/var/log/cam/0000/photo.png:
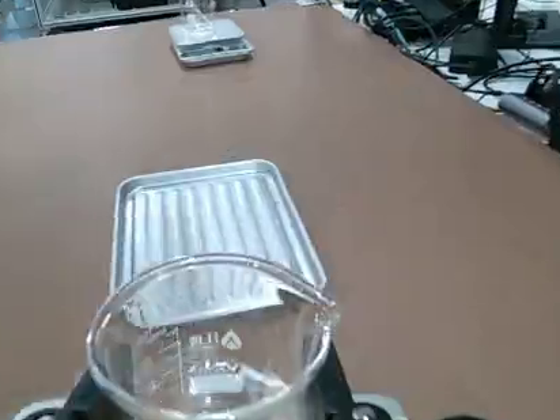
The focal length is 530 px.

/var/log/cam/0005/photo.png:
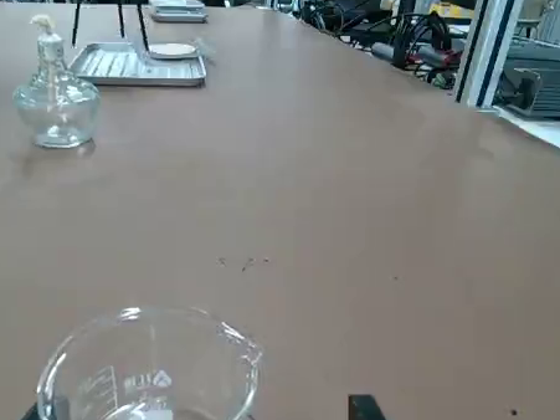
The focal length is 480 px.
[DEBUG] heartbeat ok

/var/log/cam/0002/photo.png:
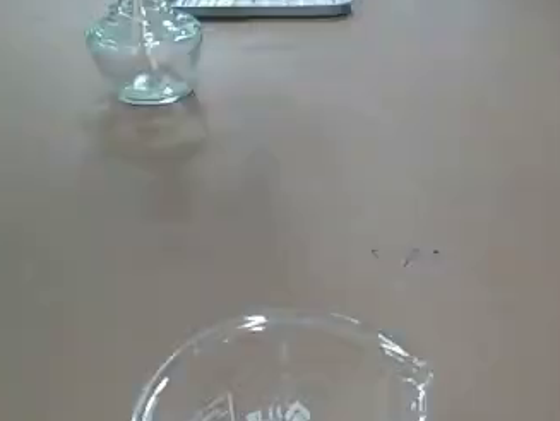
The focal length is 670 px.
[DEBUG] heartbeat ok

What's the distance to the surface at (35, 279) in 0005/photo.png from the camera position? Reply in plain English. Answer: That's 26.8 cm.
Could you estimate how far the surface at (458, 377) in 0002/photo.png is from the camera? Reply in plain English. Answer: 23.4 cm from the camera.
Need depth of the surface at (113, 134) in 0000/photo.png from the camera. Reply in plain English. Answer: 78.1 cm or so.
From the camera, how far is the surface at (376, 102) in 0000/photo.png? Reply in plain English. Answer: I'd estimate 83.8 cm.
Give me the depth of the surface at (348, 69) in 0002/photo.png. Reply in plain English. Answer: 54.1 cm, roughly.
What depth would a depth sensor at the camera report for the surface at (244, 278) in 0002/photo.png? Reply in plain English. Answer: Approximately 29.6 cm.
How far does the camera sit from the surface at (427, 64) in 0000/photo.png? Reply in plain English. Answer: Roughly 99.4 cm.
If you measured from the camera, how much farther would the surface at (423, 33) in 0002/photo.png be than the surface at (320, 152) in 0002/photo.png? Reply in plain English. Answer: That's about 22.3 cm.
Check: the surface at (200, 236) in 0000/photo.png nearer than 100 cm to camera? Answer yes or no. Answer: Yes
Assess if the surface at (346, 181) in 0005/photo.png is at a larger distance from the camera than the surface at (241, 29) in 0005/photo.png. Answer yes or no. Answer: No
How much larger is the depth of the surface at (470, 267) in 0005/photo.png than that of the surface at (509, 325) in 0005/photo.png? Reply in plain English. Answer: 5.1 cm behind.
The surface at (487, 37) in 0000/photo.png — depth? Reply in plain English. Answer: It's 103.0 cm away.
